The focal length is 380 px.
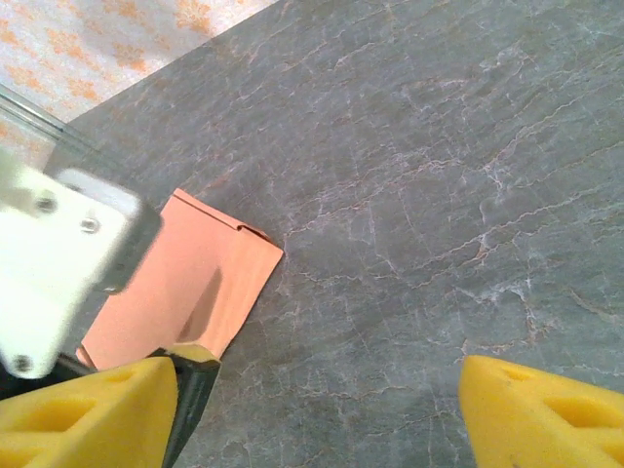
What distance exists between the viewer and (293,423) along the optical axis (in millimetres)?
223

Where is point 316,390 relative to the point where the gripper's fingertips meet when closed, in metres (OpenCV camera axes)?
(0.000, 0.059, 0.130)

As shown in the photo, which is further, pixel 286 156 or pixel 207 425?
pixel 286 156

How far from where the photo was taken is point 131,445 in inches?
2.86

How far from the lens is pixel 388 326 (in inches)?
8.48

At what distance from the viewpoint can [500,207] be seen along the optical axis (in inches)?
8.17

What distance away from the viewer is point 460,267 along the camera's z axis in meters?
0.206

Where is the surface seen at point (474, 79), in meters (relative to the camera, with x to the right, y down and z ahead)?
(0.105, -0.101, 0.251)

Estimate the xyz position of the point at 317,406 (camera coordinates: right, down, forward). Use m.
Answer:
(0.001, 0.101, 0.219)

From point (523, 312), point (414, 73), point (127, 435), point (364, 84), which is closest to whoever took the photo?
point (127, 435)

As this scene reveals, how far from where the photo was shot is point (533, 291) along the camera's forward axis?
182 millimetres

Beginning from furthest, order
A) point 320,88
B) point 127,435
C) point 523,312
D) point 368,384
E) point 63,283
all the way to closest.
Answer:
1. point 320,88
2. point 368,384
3. point 523,312
4. point 63,283
5. point 127,435

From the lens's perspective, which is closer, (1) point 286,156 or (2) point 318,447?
(2) point 318,447

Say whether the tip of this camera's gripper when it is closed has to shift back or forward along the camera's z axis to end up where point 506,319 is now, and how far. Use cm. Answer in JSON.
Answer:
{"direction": "forward", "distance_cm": 9.1}

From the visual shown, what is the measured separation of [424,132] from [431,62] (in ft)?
0.203

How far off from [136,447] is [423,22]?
33.0 centimetres

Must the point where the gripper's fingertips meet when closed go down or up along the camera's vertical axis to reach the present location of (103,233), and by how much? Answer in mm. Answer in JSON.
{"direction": "up", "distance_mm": 34}

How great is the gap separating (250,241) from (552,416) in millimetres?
228

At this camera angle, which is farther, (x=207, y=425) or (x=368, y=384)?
(x=207, y=425)

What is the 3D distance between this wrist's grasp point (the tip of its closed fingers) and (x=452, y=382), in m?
0.120

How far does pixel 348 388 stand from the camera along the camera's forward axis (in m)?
0.213

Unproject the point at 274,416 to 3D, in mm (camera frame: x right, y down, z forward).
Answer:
(-25, 113, 231)

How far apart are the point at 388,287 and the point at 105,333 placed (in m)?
0.227

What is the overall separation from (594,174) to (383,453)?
17.5cm

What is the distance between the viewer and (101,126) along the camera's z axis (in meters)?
0.616

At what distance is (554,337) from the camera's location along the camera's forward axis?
170 mm

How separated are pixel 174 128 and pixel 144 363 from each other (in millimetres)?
435
